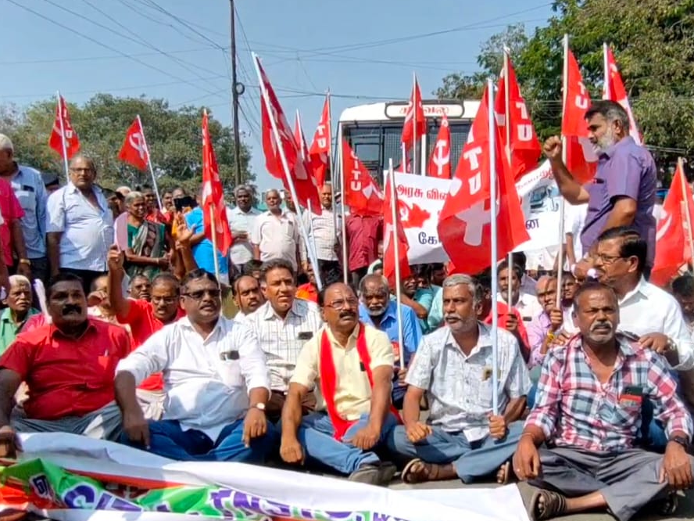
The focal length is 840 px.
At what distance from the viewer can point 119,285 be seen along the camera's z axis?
522 centimetres

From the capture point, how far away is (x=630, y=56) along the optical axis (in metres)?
19.6

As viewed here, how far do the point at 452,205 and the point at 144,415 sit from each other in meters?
2.22

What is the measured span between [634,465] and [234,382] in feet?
7.48

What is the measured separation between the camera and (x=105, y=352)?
15.8ft

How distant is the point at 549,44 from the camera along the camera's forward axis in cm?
2796

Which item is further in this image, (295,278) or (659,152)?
(659,152)

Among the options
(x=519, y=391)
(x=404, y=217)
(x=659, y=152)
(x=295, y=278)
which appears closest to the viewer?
(x=519, y=391)

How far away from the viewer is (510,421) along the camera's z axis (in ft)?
15.0

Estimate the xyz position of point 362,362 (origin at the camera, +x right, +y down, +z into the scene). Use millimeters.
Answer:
(93, 600, 4897)

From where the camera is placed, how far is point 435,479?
4.47 meters

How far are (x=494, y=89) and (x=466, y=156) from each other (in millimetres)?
445

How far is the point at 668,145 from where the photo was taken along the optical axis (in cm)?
1980

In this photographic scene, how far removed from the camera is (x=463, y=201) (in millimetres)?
5066

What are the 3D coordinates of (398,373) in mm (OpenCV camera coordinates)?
(349, 753, 5530)

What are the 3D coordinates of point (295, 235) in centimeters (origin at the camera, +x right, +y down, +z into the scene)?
(-59, -29, 975)

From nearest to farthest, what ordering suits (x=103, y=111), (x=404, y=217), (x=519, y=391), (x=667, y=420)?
(x=667, y=420) < (x=519, y=391) < (x=404, y=217) < (x=103, y=111)

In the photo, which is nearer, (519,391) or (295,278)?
(519,391)

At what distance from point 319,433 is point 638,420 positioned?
1.73 meters

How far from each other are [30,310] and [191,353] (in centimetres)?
179

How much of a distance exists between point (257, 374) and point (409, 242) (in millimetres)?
2698

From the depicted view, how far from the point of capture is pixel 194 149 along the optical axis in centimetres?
4923

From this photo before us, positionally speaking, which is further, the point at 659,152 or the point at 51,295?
the point at 659,152
